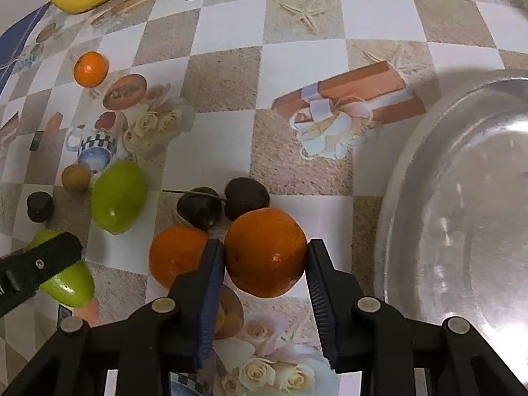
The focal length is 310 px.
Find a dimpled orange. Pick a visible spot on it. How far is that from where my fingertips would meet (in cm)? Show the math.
Where the fingertips would meet: at (264, 253), depth ~ 12.9 cm
Dimpled orange: at (266, 252), depth ~ 10.9 cm
Ahead = object depth - fingertip depth = 10.9 - 12.9 = -2.0 cm
Right of the fingertips ~ 0.1 cm
Down from the fingertips ~ -0.6 cm
Total distance = sqrt(ahead**2 + right**2 + down**2) = sqrt((-2.0)**2 + 0.1**2 + (-0.6)**2) = 2.1 cm
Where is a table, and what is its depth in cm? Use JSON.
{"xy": [363, 28], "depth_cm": 21.5}
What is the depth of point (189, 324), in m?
0.072
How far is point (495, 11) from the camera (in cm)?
19.1
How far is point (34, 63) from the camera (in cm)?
34.9
